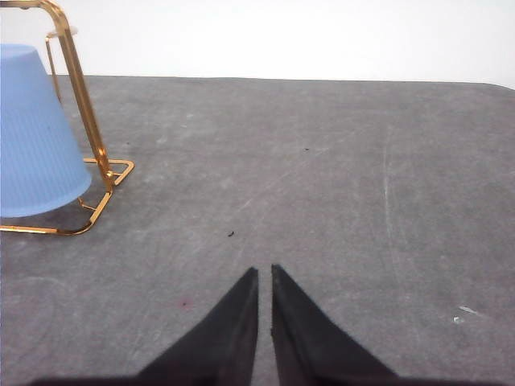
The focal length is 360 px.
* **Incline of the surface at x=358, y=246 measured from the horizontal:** 0°
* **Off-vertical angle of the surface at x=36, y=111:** 5°
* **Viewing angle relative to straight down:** 56°
